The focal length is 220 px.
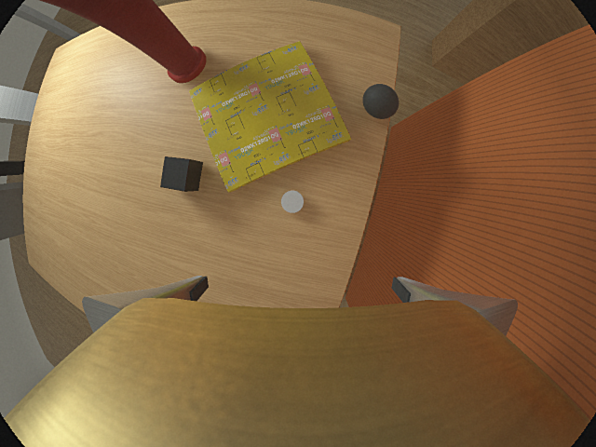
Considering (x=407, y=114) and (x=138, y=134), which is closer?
(x=138, y=134)

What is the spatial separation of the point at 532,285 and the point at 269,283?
1.653 feet

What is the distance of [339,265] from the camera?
0.419 meters

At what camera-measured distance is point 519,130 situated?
26.2cm

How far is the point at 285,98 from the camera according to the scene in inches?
13.57

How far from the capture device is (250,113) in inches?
13.77

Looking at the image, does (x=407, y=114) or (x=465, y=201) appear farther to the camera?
(x=407, y=114)

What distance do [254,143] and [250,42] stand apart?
0.241m

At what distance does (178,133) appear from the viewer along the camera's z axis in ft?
1.234

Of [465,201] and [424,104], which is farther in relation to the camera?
[424,104]

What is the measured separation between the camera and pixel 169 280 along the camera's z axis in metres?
0.431

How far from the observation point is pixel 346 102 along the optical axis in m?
0.365

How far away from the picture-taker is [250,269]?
0.423 metres

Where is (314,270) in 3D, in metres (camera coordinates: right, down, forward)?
(0.032, 0.092, 0.421)

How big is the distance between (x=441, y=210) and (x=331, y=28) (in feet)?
1.818

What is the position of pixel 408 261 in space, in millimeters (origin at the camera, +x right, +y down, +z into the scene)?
(375, 128, 676)

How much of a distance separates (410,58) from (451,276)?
1329 mm
